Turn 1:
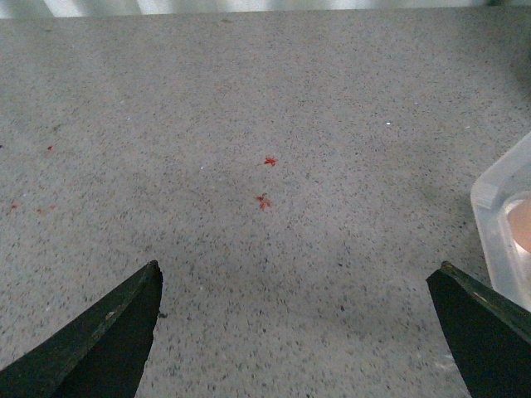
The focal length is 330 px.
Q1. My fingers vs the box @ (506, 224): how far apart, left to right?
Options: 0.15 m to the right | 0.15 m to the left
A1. 0.15 m to the right

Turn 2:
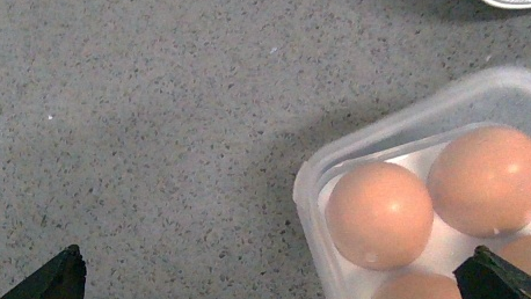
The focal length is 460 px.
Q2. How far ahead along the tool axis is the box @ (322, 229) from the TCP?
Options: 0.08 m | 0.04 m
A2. 0.08 m

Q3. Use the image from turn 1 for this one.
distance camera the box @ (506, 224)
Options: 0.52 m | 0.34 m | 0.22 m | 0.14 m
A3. 0.22 m

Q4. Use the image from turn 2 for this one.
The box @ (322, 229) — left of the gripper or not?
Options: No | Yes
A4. No

